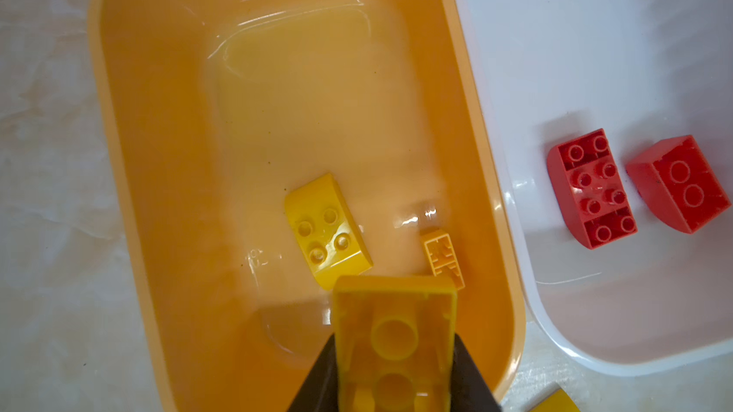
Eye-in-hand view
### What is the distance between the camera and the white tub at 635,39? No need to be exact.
20 centimeters or so.

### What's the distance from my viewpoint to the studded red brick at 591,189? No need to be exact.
It's roughly 18 centimeters from the lens.

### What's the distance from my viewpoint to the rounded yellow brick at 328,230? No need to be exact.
Roughly 17 centimeters from the viewpoint.

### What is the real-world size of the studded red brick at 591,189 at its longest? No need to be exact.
I make the studded red brick at 591,189 about 6 centimeters.

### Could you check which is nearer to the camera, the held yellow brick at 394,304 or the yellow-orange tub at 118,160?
The held yellow brick.

